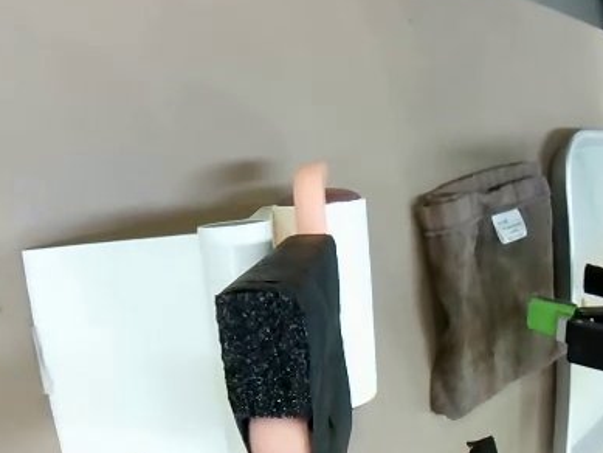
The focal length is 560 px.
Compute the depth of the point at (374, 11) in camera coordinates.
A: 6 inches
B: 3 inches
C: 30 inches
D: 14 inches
D: 14 inches
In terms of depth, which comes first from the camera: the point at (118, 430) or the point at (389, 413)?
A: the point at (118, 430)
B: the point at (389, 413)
A: the point at (118, 430)
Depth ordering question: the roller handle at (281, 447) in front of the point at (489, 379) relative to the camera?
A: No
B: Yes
B: Yes
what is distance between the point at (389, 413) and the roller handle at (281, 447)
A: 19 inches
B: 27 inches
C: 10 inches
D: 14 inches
C: 10 inches
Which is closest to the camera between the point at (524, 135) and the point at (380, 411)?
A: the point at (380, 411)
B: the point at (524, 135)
A: the point at (380, 411)
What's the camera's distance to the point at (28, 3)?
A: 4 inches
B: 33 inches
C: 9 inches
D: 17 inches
C: 9 inches
